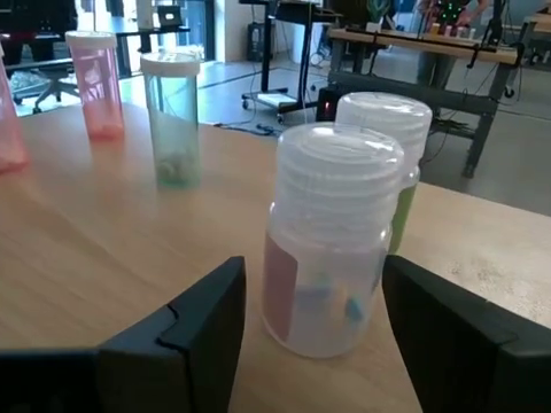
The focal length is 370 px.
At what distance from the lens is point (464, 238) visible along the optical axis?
0.16 metres

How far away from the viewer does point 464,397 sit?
2.63 inches

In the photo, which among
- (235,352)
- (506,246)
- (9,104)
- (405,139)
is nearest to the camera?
(235,352)

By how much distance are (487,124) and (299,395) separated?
9.193 feet

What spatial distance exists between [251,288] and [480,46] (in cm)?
271.8

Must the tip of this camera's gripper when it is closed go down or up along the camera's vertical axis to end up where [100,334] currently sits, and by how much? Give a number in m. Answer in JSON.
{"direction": "down", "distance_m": 0.019}

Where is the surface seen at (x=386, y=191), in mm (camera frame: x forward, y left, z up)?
(84, -25, 4)

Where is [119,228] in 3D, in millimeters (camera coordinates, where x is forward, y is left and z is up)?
(153, 63, -9)

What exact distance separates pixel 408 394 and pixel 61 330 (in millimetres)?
101

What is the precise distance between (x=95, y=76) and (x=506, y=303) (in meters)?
0.23

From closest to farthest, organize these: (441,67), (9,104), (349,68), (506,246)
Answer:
(506,246)
(9,104)
(441,67)
(349,68)

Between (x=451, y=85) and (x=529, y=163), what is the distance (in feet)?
2.73

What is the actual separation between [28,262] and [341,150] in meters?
0.12

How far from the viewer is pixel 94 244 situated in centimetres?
14.5

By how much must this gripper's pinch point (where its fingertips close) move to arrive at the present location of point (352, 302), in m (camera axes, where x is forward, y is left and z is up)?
(-0.010, -0.007, -0.007)

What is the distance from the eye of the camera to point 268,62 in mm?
3563

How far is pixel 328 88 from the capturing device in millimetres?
2615

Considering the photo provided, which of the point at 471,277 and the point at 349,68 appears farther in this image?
the point at 349,68

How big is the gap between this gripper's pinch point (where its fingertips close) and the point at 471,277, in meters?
0.07

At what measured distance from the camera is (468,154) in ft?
8.52

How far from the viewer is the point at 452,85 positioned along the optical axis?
282.0 cm

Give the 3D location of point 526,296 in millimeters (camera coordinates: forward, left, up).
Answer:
(133, -92, -33)

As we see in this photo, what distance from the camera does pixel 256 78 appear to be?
14.028ft

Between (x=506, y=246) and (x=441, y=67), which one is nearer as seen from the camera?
(x=506, y=246)

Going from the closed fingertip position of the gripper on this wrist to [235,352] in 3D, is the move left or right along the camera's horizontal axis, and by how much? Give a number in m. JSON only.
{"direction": "left", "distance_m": 0.023}

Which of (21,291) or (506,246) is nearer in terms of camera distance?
(21,291)

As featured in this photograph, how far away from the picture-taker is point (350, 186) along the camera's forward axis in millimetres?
81
